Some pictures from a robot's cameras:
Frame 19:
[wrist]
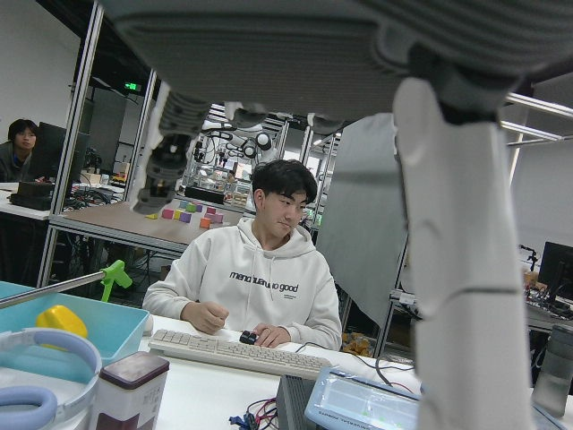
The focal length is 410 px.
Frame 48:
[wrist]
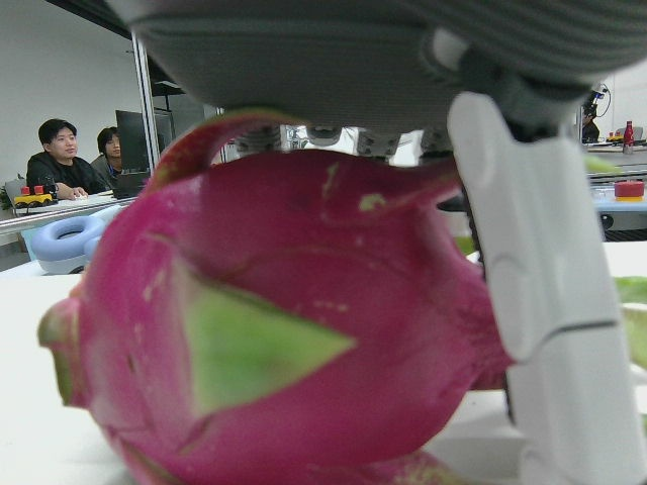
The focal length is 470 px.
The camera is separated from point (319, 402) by 3.7 inches.
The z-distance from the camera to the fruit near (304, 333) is 3.6 inches.
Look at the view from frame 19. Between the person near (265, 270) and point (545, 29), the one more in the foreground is point (545, 29).
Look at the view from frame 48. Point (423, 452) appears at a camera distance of 4.4 inches.
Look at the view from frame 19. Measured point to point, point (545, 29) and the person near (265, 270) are 53.0 inches apart.
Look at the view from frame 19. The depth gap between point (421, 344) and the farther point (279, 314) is 50.0 inches.
